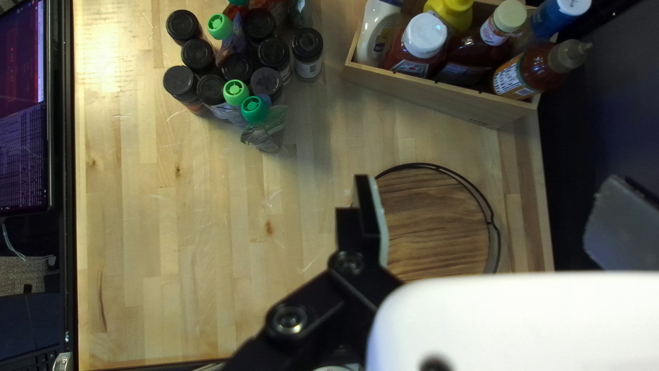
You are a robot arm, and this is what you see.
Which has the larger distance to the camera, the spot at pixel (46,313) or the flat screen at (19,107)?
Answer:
the spot at pixel (46,313)
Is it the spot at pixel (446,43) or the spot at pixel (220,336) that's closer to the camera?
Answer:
the spot at pixel (446,43)
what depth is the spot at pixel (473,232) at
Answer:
around 62.9 cm
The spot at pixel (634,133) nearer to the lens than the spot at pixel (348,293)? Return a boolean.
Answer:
false
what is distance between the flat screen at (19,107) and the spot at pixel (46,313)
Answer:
around 42.0 cm
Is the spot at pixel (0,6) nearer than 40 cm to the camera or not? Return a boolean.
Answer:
false
